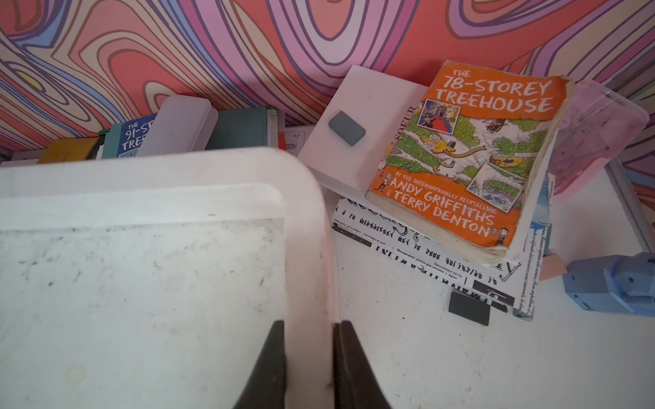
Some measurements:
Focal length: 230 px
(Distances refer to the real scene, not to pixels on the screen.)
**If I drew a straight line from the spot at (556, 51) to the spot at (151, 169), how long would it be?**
0.515 m.

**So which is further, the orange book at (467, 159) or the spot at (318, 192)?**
The orange book at (467, 159).

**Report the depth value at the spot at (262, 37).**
0.312 m.

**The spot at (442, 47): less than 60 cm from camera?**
Yes.

